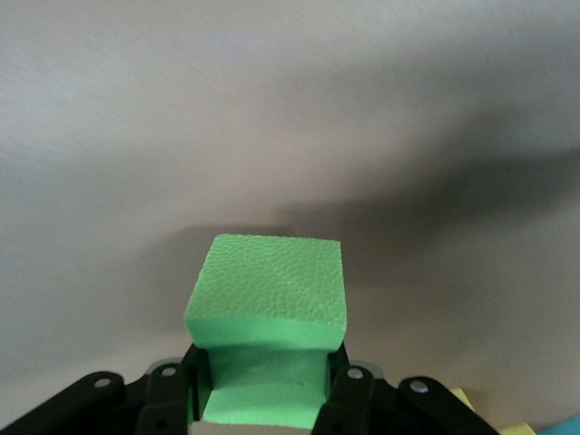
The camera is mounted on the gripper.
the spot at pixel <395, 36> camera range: 20.0 cm
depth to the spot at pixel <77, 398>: 10.0 cm
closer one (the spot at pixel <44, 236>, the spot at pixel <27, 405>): the spot at pixel <44, 236>
